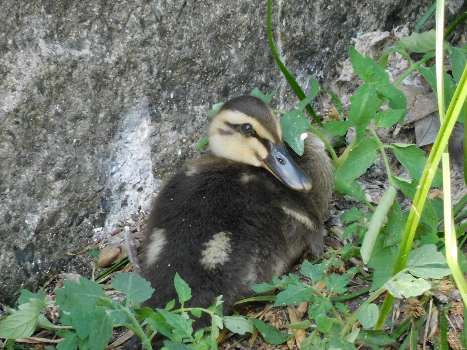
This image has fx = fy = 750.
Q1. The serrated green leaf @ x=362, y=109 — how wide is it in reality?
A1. Approximately 1.7 centimeters

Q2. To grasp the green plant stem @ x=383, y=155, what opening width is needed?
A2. Approximately 0.3 centimeters

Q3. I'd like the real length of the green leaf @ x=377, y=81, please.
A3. Approximately 5.4 centimeters

